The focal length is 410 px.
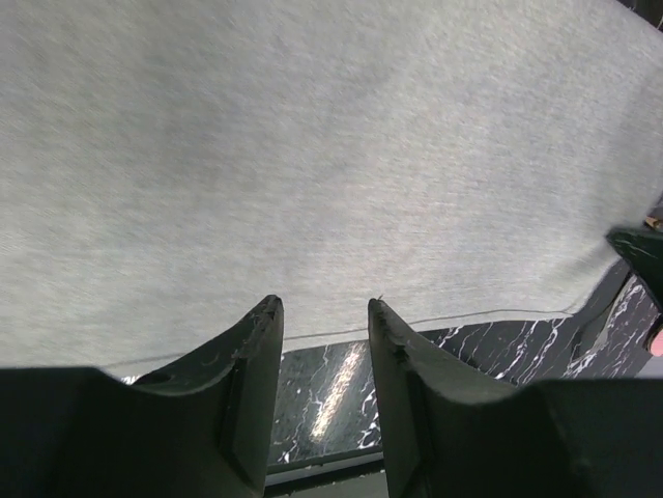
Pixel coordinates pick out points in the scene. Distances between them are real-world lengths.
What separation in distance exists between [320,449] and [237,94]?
0.969ft

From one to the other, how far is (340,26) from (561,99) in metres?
0.173

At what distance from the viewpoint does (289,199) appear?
0.209 m

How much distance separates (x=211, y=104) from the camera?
0.169 m

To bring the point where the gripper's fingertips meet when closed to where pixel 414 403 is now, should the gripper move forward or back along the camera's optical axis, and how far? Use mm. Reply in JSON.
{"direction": "back", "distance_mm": 75}

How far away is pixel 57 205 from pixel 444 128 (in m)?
0.197

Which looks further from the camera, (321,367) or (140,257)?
(321,367)

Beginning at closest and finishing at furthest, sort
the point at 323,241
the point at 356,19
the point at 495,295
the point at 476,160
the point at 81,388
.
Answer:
the point at 81,388, the point at 356,19, the point at 323,241, the point at 476,160, the point at 495,295

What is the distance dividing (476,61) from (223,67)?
0.454 feet

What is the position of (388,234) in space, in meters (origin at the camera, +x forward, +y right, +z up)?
(0.254, 0.035, 0.011)

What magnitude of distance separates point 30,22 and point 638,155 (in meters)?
0.421

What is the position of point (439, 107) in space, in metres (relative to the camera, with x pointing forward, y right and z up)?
(0.224, 0.059, 0.081)

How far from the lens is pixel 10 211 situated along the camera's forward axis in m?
0.155

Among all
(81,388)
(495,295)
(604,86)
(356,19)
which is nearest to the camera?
(81,388)

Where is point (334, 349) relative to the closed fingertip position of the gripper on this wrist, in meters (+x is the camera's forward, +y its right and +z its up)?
(0.137, 0.003, -0.049)

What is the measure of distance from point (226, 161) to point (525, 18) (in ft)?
0.597

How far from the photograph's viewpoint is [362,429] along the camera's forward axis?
36.1 cm

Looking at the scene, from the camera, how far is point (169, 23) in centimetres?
14.9

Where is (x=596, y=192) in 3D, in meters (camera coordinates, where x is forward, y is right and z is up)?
(0.343, 0.226, 0.052)

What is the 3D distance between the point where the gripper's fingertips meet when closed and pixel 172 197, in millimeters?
89

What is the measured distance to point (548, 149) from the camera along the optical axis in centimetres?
28.5

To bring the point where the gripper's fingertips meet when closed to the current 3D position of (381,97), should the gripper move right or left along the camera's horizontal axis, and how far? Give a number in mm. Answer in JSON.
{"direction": "right", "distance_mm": 27}

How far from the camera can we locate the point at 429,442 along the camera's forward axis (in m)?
0.065

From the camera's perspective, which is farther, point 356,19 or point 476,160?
point 476,160

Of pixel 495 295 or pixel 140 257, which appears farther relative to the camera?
pixel 495 295

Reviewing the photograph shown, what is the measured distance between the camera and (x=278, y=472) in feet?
1.096

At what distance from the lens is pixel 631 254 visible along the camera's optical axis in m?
0.325
